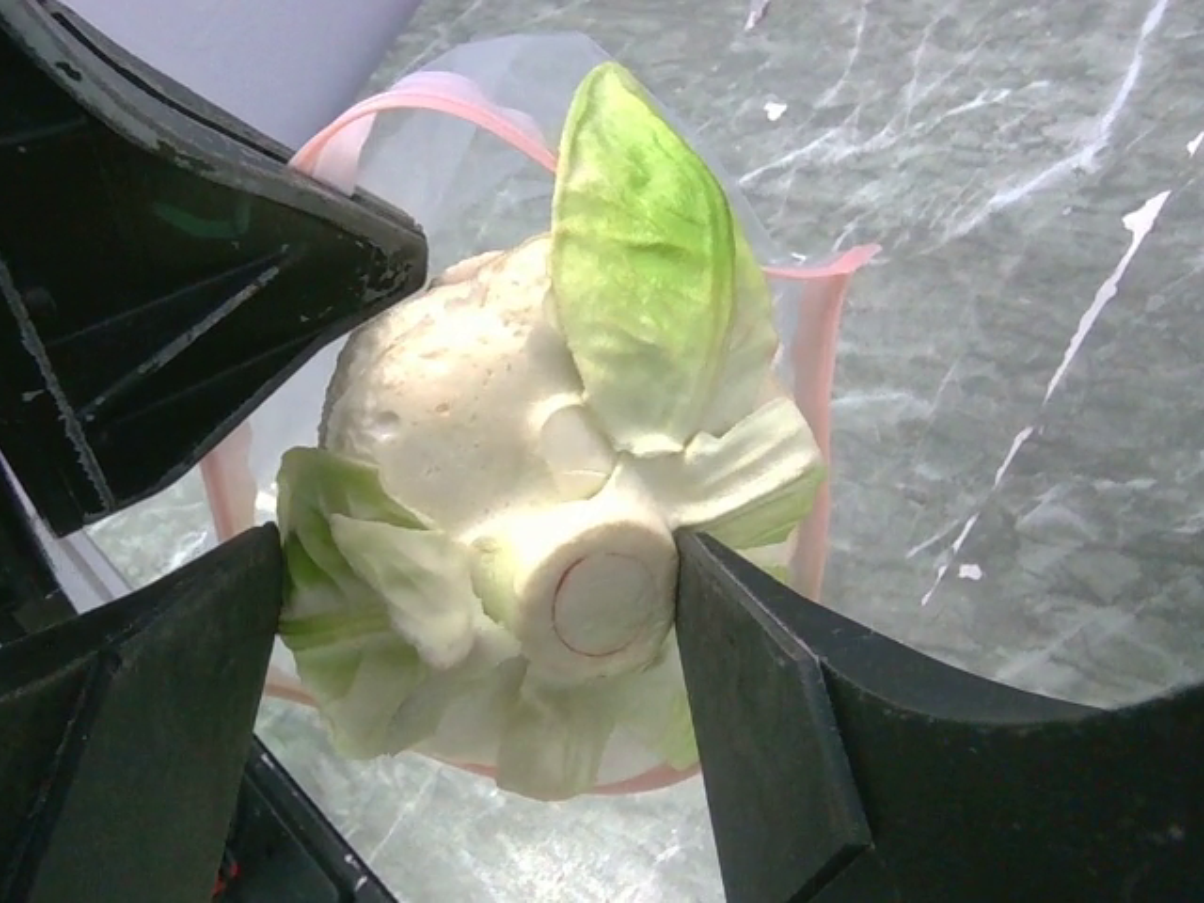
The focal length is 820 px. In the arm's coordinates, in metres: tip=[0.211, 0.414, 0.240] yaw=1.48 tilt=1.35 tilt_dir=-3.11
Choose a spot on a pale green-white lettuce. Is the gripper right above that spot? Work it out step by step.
Pale green-white lettuce: at (508, 454)
Spot straight below the gripper: (479, 550)
Error right in the image ≈ 0.012 m
Error up in the image ≈ 0.013 m
Image right, in the arm's axes = (cos(yaw), sin(yaw)) = (cos(1.48), sin(1.48)) = (0.091, 0.996)
Image up, in the arm's axes = (-sin(yaw), cos(yaw)) = (-0.996, 0.091)
Move = error right × image right + error up × image up = 0.012 × (0.091, 0.996) + 0.013 × (-0.996, 0.091) = (-0.012, 0.013) m
Goal = tip + move = (0.211, 0.414) + (-0.012, 0.013) = (0.199, 0.427) m
Length of the move = √((-0.012)² + 0.013²) = 0.018 m
Lined up (within 0.02 m)? 0.018 < 0.02, so yes
